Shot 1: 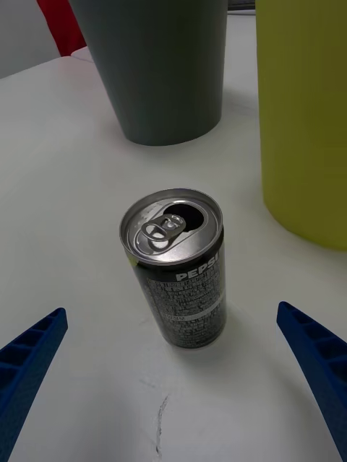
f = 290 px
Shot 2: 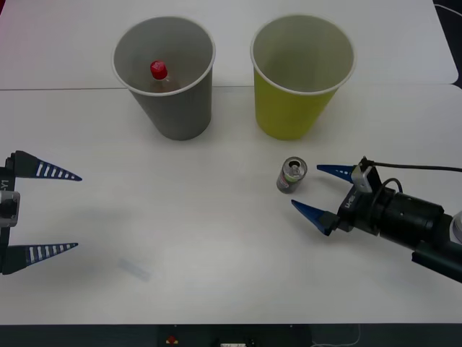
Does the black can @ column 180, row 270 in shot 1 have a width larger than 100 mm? no
